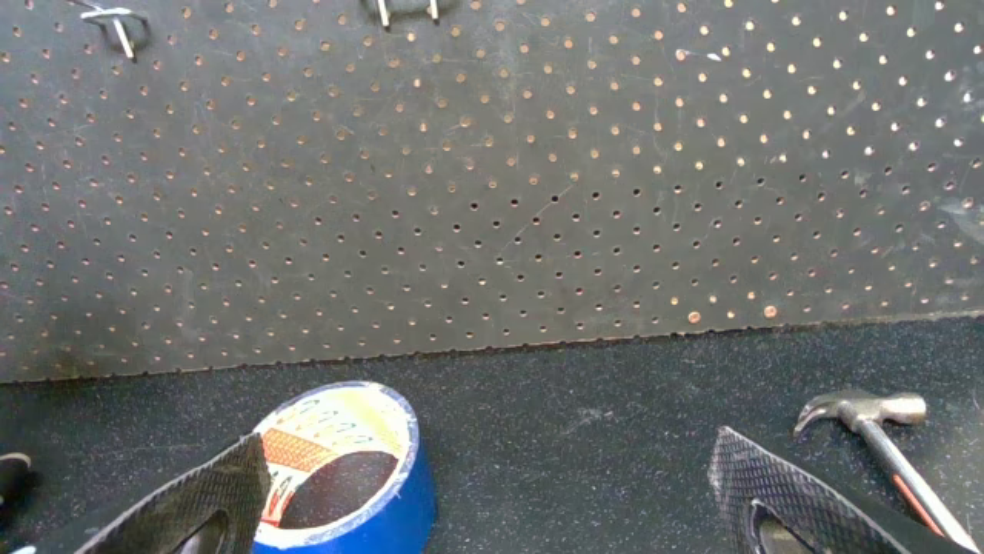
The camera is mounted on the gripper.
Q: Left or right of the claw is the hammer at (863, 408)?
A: right
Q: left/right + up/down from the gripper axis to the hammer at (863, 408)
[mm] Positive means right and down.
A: [194, 109]
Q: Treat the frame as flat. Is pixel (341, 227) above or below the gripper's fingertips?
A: above
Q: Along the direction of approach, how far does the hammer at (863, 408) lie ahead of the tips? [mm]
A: 130
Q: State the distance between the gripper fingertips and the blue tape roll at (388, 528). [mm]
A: 134
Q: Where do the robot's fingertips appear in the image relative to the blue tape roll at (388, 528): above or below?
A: above
